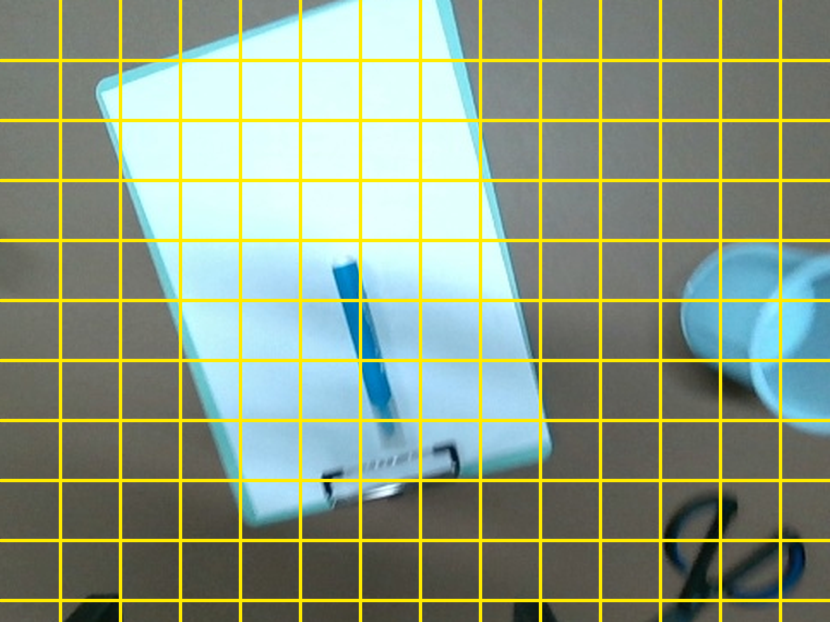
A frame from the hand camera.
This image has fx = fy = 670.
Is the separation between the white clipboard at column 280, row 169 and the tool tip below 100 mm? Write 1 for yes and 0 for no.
0

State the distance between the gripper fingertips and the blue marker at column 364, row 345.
~273 mm

